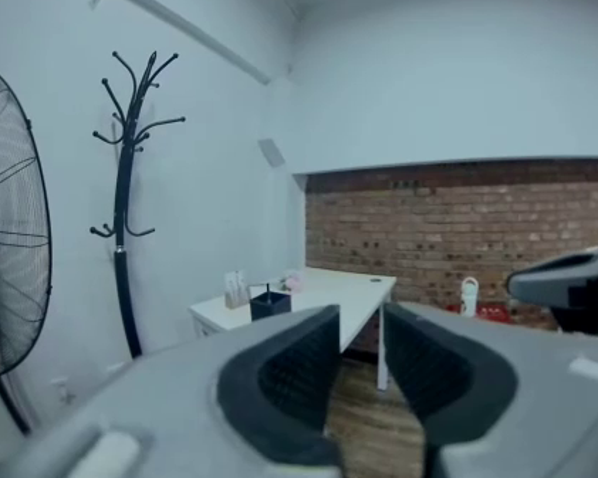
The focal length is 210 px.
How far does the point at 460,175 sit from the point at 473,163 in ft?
0.35

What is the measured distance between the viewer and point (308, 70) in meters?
1.35

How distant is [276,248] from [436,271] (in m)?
1.09

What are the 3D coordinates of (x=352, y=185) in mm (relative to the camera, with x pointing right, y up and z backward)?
(363, 369, -1396)

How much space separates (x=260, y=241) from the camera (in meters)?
1.55

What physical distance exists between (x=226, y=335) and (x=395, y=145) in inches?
49.80

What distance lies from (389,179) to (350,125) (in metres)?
0.44

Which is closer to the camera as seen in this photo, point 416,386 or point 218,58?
point 416,386

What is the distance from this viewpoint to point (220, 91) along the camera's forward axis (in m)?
1.14

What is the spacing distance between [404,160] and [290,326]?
121.0cm

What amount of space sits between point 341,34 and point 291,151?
1.01 metres

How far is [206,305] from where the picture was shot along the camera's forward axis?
0.86m

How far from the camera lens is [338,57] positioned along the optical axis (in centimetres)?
119.1

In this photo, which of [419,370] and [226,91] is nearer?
[419,370]

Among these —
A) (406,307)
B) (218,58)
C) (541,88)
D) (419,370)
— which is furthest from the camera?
(218,58)

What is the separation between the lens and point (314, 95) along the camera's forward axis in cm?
133.8

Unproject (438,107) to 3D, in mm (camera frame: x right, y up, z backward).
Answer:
(752, 733, -866)

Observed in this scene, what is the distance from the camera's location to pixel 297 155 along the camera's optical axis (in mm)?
1469

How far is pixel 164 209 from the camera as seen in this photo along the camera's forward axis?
103.0 centimetres

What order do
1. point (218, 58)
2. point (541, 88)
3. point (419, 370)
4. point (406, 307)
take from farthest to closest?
point (218, 58), point (541, 88), point (406, 307), point (419, 370)

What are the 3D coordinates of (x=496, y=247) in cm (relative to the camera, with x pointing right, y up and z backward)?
(109.5, -10.1, -89.0)

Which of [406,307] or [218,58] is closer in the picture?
[406,307]

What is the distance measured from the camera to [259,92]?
4.484ft
